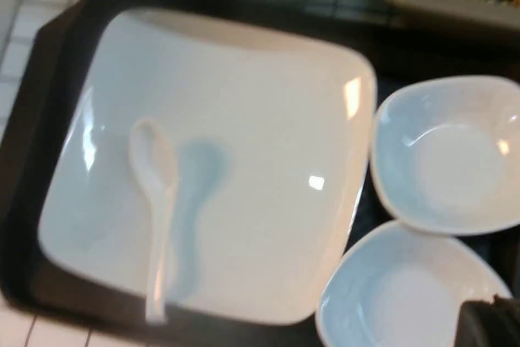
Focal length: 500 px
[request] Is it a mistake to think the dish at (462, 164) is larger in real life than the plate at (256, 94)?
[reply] Yes
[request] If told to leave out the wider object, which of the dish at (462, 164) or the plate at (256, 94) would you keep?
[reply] The dish
